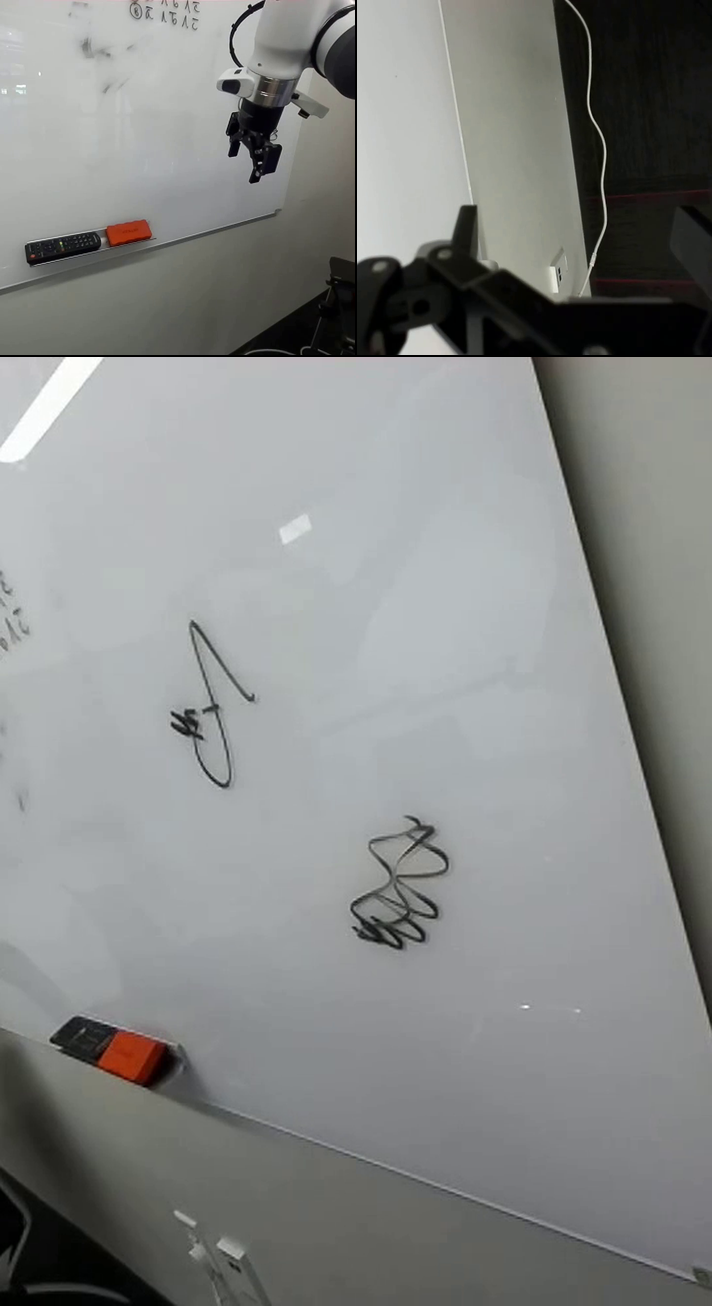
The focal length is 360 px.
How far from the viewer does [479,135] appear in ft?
2.00

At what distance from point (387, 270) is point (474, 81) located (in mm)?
551

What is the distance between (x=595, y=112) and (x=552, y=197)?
1.564 ft

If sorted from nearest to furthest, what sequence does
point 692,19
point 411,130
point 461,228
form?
point 461,228 → point 411,130 → point 692,19

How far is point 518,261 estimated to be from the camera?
721 mm

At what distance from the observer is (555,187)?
42.78 inches

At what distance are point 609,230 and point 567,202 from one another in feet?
1.00

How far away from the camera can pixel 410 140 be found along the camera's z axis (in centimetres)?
42.0

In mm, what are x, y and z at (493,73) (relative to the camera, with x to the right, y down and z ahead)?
(-81, -204, 706)

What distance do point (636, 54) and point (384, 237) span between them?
117.6cm

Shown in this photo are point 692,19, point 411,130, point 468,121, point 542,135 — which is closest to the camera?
point 411,130

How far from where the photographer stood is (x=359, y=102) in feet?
1.13

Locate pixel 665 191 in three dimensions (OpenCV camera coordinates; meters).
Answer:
(0.466, 0.051, 1.341)

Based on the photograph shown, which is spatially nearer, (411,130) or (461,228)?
(461,228)

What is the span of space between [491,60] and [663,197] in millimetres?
896

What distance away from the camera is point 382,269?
0.334 ft

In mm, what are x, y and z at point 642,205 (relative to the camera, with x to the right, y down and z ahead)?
(395, 103, 1374)

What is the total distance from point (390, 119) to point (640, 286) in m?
1.28

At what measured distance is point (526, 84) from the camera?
91.0 centimetres

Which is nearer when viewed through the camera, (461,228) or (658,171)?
(461,228)

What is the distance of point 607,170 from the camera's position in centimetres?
139.3

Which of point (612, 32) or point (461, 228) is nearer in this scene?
point (461, 228)

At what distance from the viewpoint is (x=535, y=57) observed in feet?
3.36
